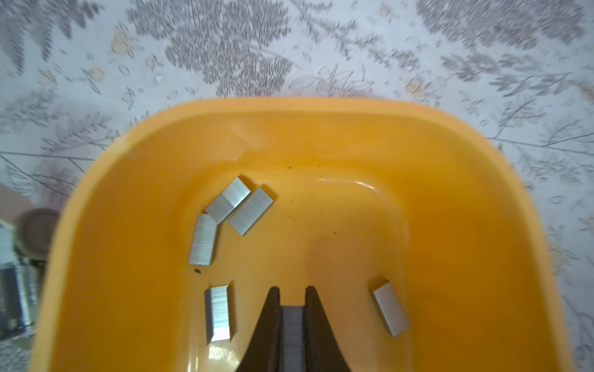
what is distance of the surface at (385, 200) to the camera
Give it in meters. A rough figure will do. Approximately 0.13 meters.
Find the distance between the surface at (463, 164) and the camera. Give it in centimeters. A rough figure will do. Approximately 9 centimeters.
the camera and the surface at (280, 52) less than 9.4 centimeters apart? No.
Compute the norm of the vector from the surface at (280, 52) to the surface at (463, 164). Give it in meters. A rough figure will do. Approximately 0.14 meters.
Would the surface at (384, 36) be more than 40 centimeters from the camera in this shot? No.
